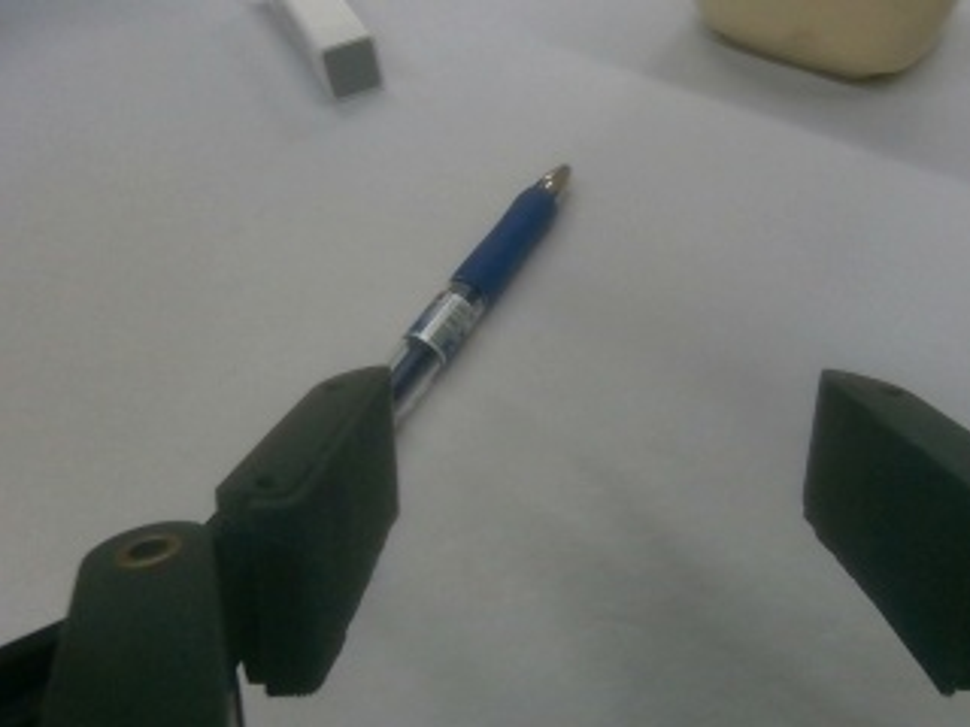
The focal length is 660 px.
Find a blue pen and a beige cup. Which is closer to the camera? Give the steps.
Blue pen: pixel (438, 334), depth ≈ 15.3 cm
Beige cup: pixel (853, 37), depth ≈ 21.0 cm
Compare the depths: 15.3 < 21.0
Closer: blue pen
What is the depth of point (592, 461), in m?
0.145
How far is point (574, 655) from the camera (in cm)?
12.2
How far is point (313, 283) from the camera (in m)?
0.179
